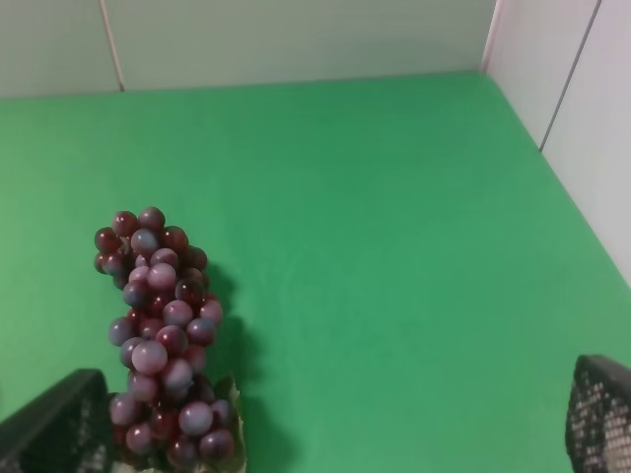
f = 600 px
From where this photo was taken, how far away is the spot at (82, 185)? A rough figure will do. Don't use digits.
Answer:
five hundred sixty-three millimetres
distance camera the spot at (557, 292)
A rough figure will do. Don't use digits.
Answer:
four hundred ninety-five millimetres
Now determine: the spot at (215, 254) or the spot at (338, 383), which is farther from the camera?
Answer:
the spot at (215, 254)
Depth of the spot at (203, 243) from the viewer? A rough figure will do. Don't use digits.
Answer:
five hundred sixteen millimetres
